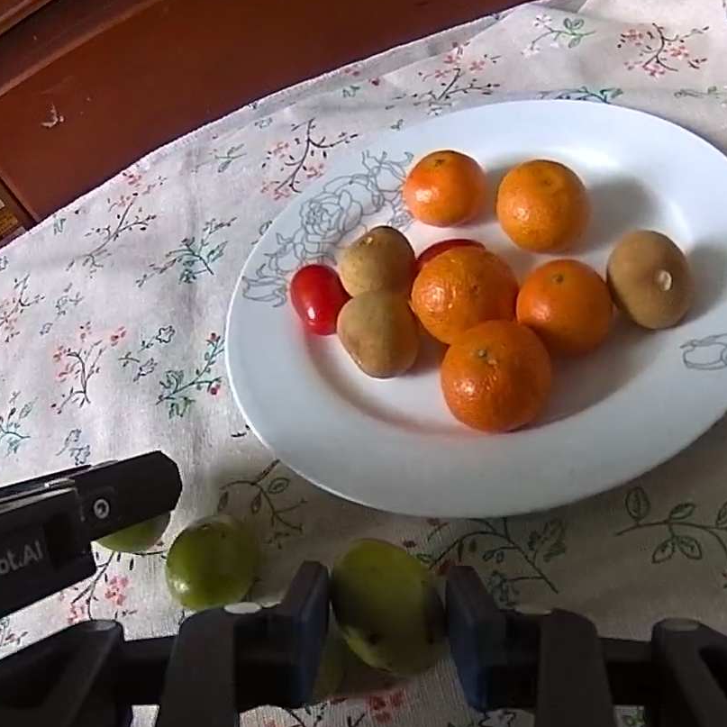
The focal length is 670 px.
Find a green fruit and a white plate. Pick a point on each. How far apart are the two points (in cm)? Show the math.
Green fruit: at (213, 558), depth ≈ 18.5 cm
White plate: at (384, 444), depth ≈ 20.5 cm
Gap in the image plane ≈ 5.8 cm
Depth gap = 20.5 - 18.5 = 2.0 cm
Straight-line distance = √(gap in the image plane² + depth gap²) = √(5.8² + 2.0²) = 6.1 cm
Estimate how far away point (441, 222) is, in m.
0.25
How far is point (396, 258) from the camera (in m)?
0.23
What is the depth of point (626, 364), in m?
0.20
